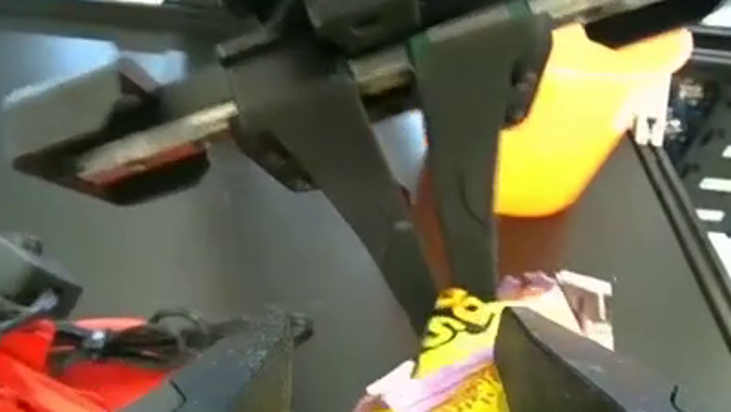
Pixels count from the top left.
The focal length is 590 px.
Q1. Which is nearer to us in this shot, the spot at [478, 349] or the spot at [330, 303]? Answer in a sentence.
A1. It looks like the spot at [478, 349] is nearer.

Q2. For this image, determine the depth of the spot at [206, 115]. Answer in a sentence.
A2. It's 149 mm away.

Q3. I'm trying to figure out if the spot at [637, 185] or the spot at [407, 265] is closer to the camera. Which? Tell me briefly.
A3. the spot at [407, 265]

